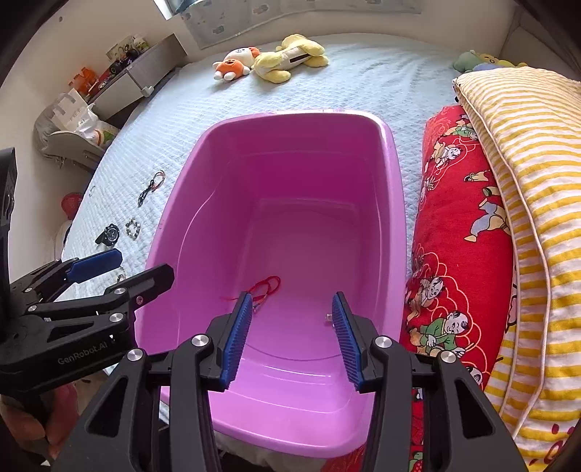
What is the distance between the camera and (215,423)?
0.471ft

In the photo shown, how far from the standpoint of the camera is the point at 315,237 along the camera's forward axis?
380 mm

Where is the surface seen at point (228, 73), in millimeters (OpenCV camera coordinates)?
(-228, -631, 599)

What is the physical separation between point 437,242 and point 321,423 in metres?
0.209

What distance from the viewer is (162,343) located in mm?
216

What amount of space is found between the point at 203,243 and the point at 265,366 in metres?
0.216

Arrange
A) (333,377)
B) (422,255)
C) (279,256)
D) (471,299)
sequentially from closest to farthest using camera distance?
(471,299), (422,255), (333,377), (279,256)

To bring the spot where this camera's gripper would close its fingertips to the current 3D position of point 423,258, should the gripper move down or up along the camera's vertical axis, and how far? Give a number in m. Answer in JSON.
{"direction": "up", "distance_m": 0.025}

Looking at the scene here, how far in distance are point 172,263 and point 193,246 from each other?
0.144 feet

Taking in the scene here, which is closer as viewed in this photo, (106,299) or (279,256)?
(106,299)

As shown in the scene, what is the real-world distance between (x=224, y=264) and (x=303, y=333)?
0.167 meters

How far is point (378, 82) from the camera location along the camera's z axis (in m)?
0.486

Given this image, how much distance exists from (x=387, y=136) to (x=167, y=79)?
1343mm

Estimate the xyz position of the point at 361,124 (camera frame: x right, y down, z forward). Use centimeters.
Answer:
(8.2, -14.6, 22.6)

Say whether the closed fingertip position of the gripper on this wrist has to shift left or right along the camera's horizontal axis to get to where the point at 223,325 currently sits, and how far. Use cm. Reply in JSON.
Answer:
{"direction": "left", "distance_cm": 2.9}

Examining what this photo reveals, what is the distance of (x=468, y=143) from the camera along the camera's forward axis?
0.590 feet

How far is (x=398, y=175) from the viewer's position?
0.186 meters

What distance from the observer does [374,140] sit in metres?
0.225

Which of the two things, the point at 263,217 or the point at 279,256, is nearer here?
the point at 279,256

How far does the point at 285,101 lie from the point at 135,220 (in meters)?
0.534

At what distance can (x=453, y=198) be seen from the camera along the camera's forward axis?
18.1cm

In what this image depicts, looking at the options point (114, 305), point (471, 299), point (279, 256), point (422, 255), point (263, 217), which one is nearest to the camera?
point (114, 305)

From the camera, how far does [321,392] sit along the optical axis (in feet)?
0.833

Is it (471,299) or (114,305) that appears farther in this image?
(471,299)

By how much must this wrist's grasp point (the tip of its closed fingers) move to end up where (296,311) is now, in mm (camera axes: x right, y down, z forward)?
(6, 65, 216)

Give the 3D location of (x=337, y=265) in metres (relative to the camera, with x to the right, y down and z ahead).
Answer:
(0.073, 0.028, 0.356)

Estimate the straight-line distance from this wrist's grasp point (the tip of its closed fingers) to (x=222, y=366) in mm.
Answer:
70
